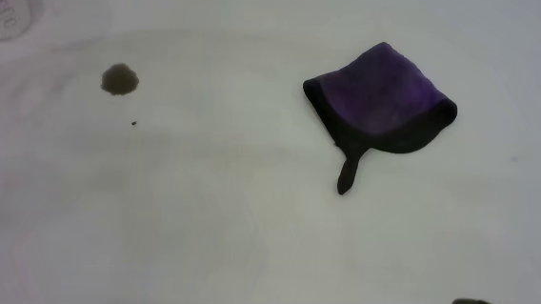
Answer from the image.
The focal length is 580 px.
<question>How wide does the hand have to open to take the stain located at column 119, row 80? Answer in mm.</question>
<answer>36</answer>
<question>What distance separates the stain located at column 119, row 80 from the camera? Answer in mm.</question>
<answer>594</answer>
